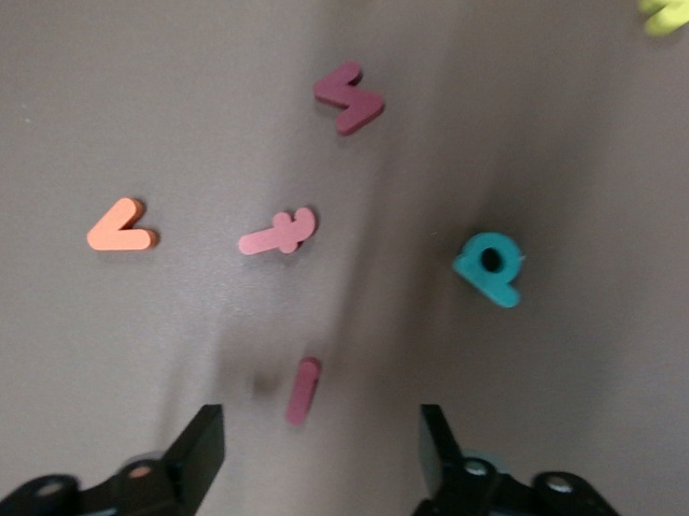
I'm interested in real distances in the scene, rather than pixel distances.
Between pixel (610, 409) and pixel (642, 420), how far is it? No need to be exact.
16 mm.

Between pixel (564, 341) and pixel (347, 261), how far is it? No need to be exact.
105 mm.

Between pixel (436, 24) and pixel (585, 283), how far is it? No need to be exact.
134 mm.

